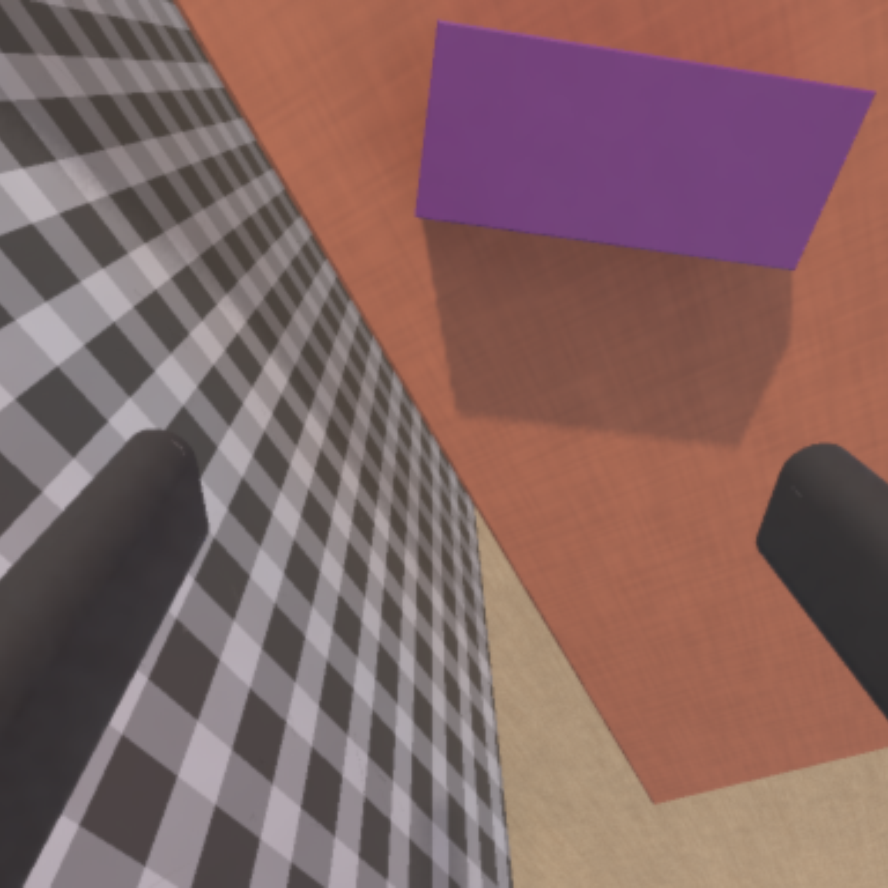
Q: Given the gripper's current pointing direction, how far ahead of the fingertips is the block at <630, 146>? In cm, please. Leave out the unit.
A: 9
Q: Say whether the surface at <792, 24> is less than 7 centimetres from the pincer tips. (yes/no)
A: No.
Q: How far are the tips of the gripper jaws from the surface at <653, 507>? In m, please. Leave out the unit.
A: 0.19
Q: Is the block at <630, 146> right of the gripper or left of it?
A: right
